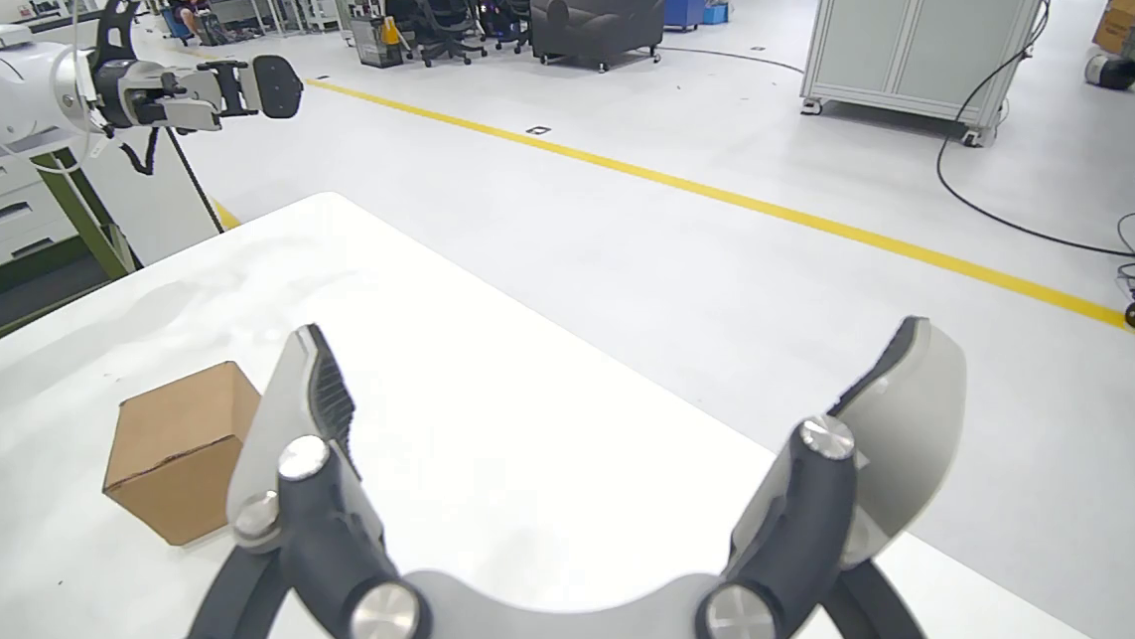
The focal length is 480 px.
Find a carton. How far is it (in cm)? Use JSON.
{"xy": [179, 451], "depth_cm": 28.8}
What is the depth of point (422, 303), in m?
0.522
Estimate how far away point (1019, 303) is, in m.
1.399
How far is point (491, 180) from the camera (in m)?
2.109
